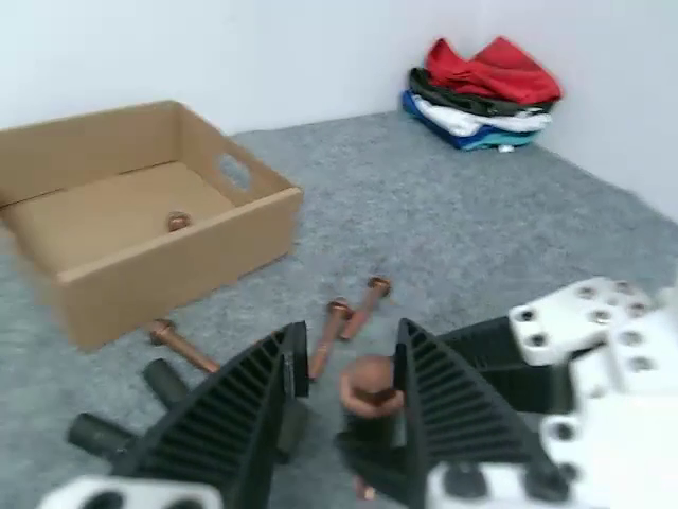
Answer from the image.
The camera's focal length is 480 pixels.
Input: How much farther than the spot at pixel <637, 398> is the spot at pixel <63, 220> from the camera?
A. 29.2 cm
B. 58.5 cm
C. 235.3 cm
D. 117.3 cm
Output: A
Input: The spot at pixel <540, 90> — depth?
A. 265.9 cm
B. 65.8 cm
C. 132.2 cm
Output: B
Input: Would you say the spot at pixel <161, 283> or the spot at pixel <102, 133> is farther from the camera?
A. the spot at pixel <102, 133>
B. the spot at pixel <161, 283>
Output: A
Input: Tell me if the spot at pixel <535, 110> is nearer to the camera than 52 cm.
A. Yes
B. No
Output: B
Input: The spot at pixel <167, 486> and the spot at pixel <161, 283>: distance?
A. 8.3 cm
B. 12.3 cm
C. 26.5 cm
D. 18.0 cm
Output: C
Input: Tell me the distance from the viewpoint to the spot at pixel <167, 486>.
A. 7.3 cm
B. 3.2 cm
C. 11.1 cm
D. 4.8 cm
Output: A
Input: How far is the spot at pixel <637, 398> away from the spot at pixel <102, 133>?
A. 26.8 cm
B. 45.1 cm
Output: B
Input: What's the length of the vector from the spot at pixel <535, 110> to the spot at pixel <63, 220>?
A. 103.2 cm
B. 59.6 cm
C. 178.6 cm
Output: B
